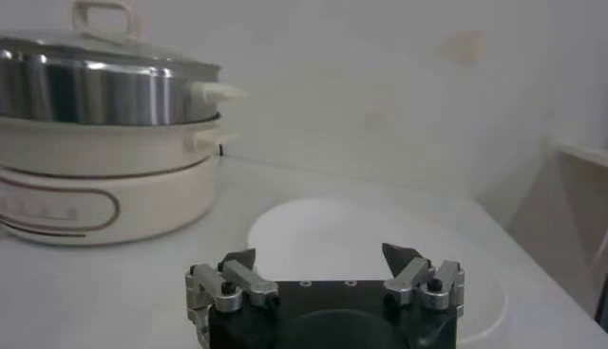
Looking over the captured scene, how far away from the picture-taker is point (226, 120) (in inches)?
30.50

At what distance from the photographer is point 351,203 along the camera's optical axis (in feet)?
1.793

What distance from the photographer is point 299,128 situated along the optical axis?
0.750 meters

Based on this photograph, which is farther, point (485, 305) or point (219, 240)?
point (219, 240)

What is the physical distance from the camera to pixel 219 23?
0.729 metres

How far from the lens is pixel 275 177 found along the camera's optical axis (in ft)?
2.284

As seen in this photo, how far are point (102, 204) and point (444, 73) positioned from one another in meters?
0.669

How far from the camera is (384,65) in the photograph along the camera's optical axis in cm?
68.4

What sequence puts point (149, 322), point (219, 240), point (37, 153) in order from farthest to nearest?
point (219, 240)
point (37, 153)
point (149, 322)

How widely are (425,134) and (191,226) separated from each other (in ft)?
1.755

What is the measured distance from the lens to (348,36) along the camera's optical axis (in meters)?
0.681

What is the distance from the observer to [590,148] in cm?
66.7

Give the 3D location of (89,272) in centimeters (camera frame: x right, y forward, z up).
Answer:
(-23.5, 33.6, -10.0)

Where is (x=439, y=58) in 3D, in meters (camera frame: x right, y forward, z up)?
(0.284, 0.665, 0.261)

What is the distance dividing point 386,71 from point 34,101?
607 millimetres

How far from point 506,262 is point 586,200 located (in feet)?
1.362

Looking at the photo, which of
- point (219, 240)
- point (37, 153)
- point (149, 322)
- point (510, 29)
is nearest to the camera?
point (149, 322)

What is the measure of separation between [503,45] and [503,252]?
0.434m

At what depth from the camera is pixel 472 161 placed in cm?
71.1

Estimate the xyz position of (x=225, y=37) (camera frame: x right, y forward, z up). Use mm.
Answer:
(-191, 735, 337)

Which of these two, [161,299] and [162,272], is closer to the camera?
[161,299]

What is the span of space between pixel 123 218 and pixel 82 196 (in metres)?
0.048

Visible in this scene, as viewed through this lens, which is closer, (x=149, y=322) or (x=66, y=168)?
(x=149, y=322)
